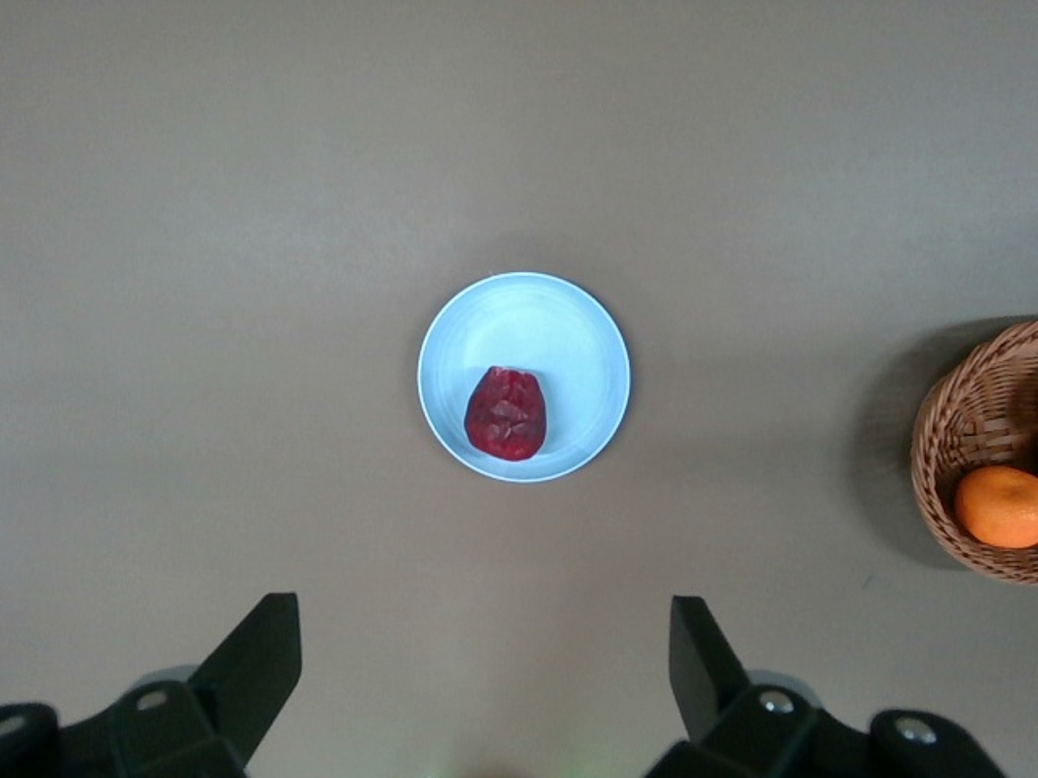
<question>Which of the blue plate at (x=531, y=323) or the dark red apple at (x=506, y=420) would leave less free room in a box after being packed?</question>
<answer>the blue plate</answer>
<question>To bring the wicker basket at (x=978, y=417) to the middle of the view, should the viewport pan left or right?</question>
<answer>right</answer>
